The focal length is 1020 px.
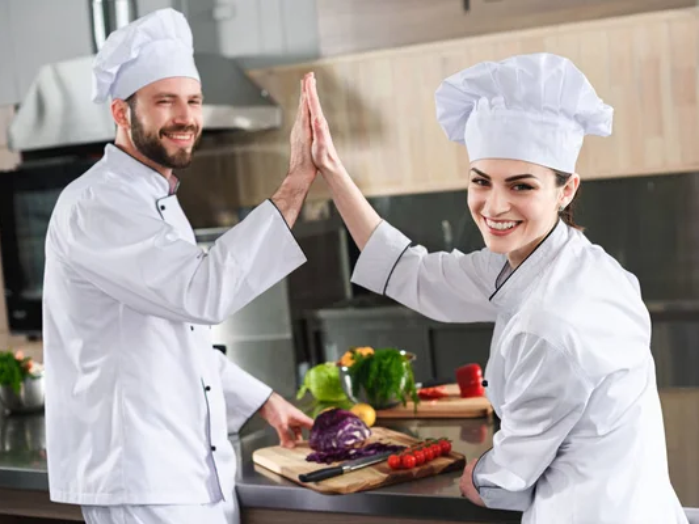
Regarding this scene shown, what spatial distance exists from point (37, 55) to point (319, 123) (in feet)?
13.0

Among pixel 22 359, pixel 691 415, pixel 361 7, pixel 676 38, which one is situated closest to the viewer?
pixel 691 415

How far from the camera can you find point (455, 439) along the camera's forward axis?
219cm

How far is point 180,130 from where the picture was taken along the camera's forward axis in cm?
211

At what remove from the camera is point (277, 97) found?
195 inches

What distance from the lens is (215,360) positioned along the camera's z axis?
221cm

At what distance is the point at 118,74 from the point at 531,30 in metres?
2.63

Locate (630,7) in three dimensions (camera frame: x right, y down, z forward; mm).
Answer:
(1210, -1100, 4379)

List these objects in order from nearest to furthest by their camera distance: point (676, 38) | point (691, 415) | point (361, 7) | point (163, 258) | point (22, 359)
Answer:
point (163, 258) < point (691, 415) < point (22, 359) < point (676, 38) < point (361, 7)

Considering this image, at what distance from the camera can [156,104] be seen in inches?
83.7

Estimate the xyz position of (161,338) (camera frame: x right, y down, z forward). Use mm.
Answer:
(-371, 152, 2019)

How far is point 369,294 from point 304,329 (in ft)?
1.83

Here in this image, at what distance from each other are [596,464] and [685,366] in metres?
2.68

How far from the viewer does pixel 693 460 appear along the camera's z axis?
6.25 feet

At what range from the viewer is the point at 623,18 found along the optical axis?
4251 mm

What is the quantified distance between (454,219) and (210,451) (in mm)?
3094

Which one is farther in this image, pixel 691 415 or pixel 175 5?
pixel 175 5

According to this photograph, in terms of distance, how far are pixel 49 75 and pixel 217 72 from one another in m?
0.78

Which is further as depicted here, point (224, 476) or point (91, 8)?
point (91, 8)

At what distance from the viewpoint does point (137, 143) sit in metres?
2.12

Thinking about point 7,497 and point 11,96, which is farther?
point 11,96

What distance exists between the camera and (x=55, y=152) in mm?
5300

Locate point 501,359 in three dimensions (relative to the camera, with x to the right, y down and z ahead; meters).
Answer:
(0.24, 0.16, 1.62)
